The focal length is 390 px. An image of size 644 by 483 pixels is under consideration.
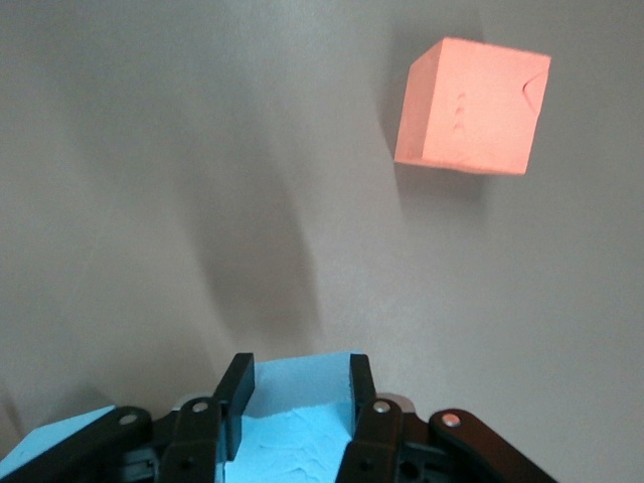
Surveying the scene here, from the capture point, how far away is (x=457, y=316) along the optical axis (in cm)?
28.8

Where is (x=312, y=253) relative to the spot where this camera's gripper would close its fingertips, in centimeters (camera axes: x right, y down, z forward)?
(0.2, -5.7, 10.7)

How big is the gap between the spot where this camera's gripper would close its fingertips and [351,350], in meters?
0.126

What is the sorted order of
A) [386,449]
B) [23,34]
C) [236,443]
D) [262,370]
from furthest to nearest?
[23,34]
[262,370]
[236,443]
[386,449]

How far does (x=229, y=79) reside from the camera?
0.247m

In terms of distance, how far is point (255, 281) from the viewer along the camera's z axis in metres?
0.271

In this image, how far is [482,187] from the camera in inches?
10.72

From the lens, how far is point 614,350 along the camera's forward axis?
0.304 metres

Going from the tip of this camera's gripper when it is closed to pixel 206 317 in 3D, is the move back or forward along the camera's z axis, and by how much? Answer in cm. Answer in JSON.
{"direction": "forward", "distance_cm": 10.9}

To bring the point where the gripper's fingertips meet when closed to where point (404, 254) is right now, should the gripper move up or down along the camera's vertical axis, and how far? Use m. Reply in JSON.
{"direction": "up", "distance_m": 0.056}

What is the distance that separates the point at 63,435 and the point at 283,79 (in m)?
0.274

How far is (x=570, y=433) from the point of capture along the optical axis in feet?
1.032

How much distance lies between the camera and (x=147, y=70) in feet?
0.793

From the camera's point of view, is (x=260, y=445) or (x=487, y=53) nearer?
(x=260, y=445)

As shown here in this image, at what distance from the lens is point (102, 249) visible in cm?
25.9

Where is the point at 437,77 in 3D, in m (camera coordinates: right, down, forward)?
(0.058, -0.087, 0.200)

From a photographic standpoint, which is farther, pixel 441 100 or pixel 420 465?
pixel 441 100

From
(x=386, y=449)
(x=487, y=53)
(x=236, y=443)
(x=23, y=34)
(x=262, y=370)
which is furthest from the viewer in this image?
(x=23, y=34)

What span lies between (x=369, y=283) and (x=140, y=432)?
7.57 inches

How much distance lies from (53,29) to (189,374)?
0.778 feet

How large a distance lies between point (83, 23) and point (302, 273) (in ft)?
0.674

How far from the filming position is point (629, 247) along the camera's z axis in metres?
0.290

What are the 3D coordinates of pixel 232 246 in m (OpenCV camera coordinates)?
(-0.063, 0.000, 0.266)

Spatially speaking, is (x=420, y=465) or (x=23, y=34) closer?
(x=420, y=465)

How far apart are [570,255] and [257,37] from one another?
0.267 m

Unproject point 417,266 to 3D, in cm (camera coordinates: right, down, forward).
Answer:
(6.6, 1.5, 27.9)

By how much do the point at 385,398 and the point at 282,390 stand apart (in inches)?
1.75
